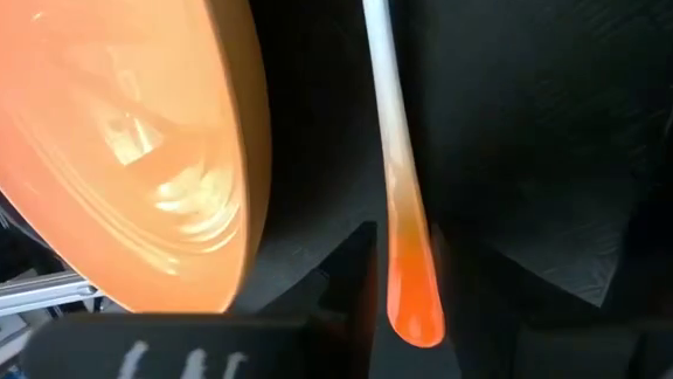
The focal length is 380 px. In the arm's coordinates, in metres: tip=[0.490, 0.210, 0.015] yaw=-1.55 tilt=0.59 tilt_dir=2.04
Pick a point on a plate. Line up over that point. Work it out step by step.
Plate: pixel (123, 133)
Spot straight below the gripper: (404, 236)
Gap right in the image ~ -0.144 m
Gap up in the image ~ -0.009 m, after correcting for the viewing angle (in raw pixels, the point is above the landing spot)
Image right, in the arm's axes = (cos(yaw), sin(yaw)) = (cos(-1.55), sin(-1.55)) = (0.021, -1.000)
Image up, in the arm's axes = (-sin(yaw), cos(yaw)) = (1.000, 0.021)
Move = gap right * image right + gap up * image up = -0.144 * (0.021, -1.000) + (-0.009) * (1.000, 0.021) = (-0.012, 0.144) m
Goal = tip + move = (0.490, 0.210) + (-0.012, 0.144) = (0.478, 0.354) m
Distance to move = sqrt((-0.012)**2 + 0.144**2) = 0.144 m
Already lined up (within 0.02 m)? 0.144 >= 0.02, so no
